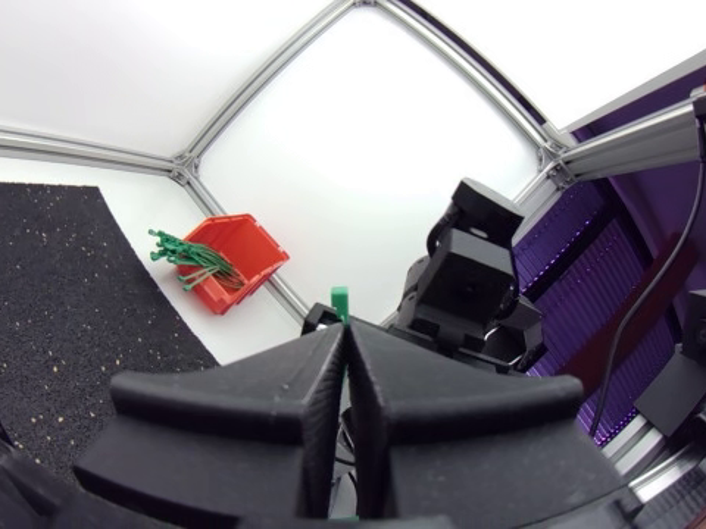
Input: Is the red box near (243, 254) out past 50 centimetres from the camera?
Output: Yes
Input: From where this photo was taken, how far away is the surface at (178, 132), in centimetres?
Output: The camera is 74.7 centimetres from the surface at (178, 132).
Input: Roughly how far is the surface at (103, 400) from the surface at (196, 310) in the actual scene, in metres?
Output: That's roughly 0.286 metres.
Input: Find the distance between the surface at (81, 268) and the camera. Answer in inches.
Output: Roughly 14.1 inches.
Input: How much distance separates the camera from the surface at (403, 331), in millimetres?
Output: 188 millimetres from the camera.
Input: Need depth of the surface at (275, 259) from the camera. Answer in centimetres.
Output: Approximately 73.4 centimetres.
